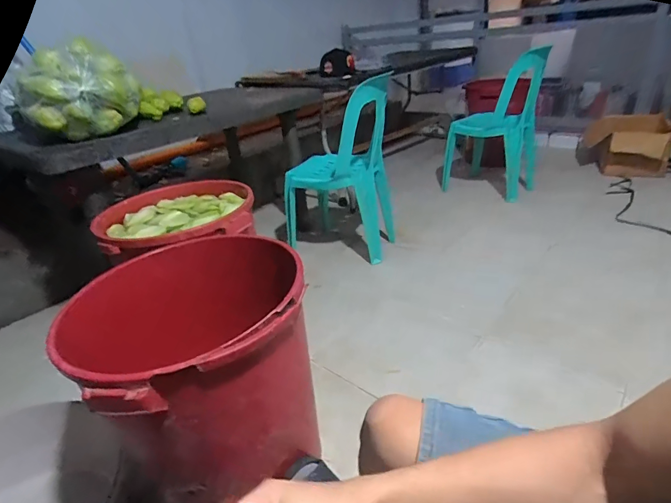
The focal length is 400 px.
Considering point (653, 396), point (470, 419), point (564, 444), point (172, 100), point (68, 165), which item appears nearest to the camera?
point (653, 396)

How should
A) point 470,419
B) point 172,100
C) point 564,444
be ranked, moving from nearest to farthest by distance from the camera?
point 564,444, point 470,419, point 172,100

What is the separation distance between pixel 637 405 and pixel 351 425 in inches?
41.04

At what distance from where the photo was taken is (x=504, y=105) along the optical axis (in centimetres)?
210.9

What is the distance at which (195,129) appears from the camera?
1.538m

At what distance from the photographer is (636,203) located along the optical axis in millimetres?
2073

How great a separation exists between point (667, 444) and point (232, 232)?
92.9 centimetres

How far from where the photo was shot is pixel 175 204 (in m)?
1.292

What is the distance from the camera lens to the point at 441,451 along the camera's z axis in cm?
44.3

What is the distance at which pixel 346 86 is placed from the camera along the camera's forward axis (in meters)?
2.166

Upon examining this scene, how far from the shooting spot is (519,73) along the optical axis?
1.963 metres

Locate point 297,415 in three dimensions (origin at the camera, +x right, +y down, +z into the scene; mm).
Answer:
(-78, 336, 824)

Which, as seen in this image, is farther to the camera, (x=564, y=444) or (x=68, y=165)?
(x=68, y=165)

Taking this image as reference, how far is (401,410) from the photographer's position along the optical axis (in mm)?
503

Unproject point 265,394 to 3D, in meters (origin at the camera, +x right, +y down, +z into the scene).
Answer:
(-0.121, 0.246, 0.696)

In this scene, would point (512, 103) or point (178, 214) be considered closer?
point (178, 214)

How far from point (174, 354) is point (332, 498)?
633 millimetres

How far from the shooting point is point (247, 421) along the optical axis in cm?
70.3

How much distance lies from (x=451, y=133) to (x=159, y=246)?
1.881 m

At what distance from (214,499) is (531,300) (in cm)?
107.4

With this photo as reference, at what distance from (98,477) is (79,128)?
3.195 ft

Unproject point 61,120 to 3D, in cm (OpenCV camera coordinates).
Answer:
(-79.5, -38.1, 117.2)

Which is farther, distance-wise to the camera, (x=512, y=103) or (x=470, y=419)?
(x=512, y=103)
